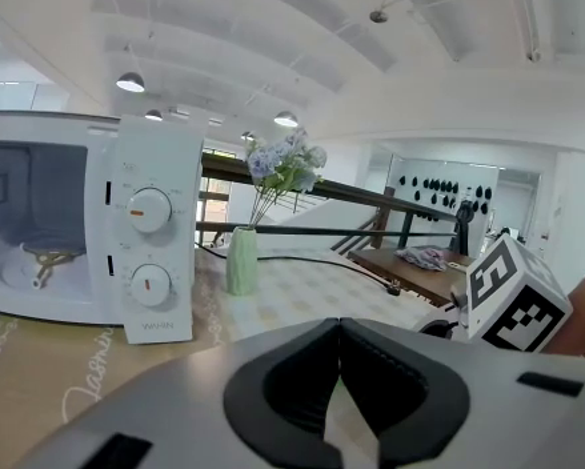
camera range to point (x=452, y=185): 3.51 metres
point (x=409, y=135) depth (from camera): 2.76 metres
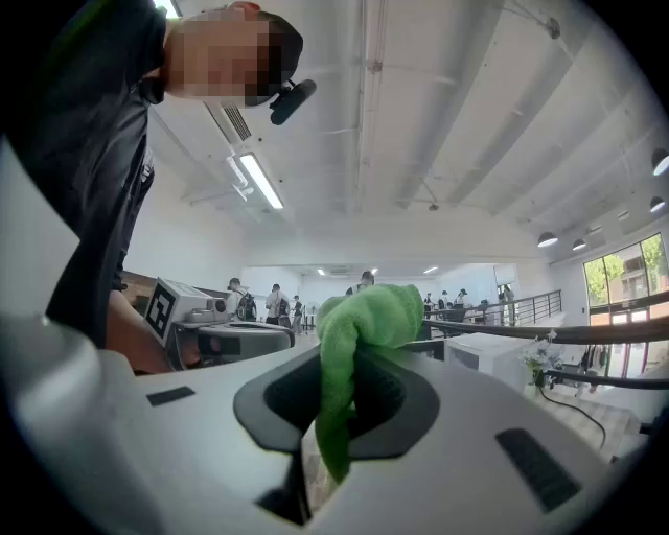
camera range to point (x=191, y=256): 2.33 metres
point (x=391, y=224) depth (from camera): 3.49 metres
